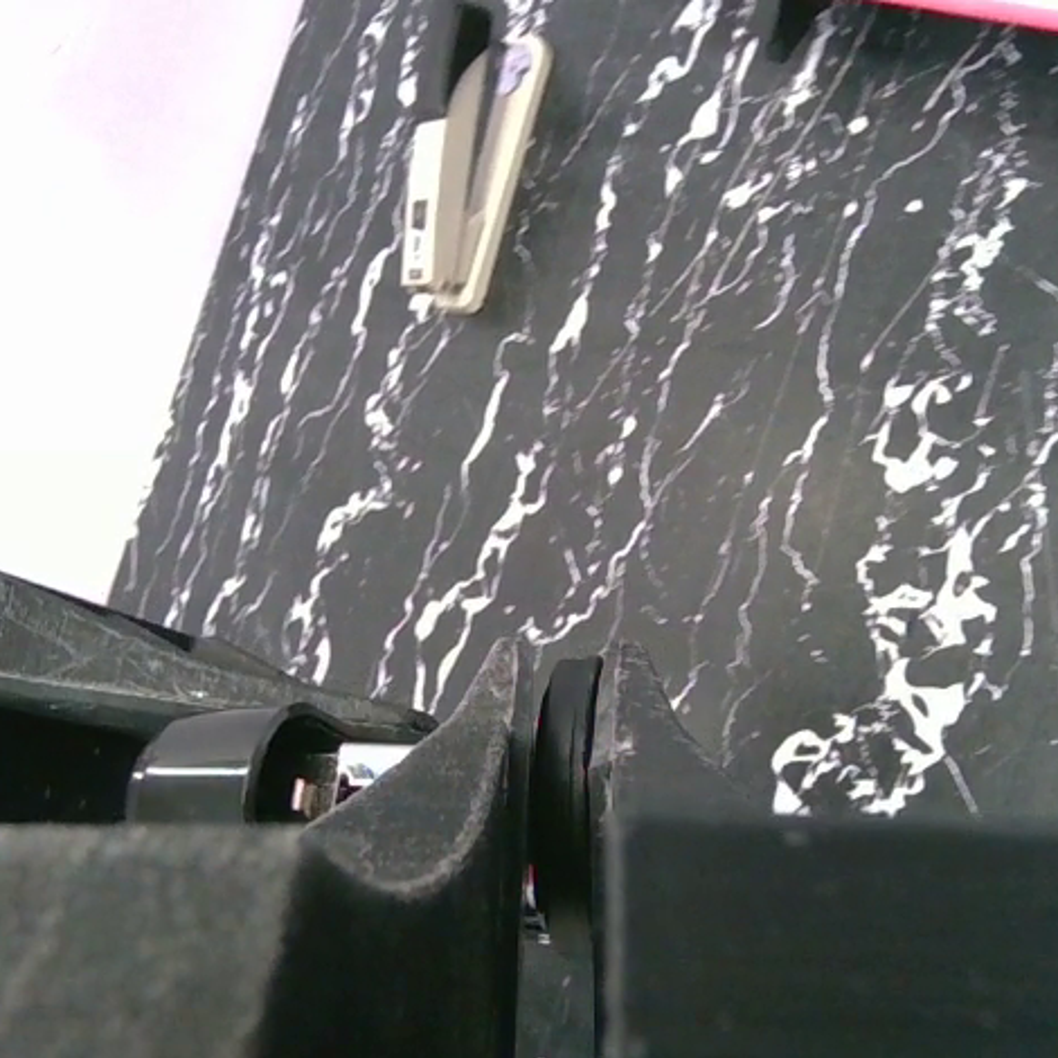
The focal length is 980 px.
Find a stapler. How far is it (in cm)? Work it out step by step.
Position in the image: (480, 79)
Edge pixels: (412, 144), (519, 171)
Size in pixels = √((519 − 412)² + (171 − 144)²) = 110 px
True size ≈ 5.5 cm
Distance = focal length × true size ÷ size in pixels = 980 × 5.5 ÷ 110 = 49.0 cm
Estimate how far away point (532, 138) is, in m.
0.512
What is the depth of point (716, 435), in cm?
40.2
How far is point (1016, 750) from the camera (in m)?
0.306
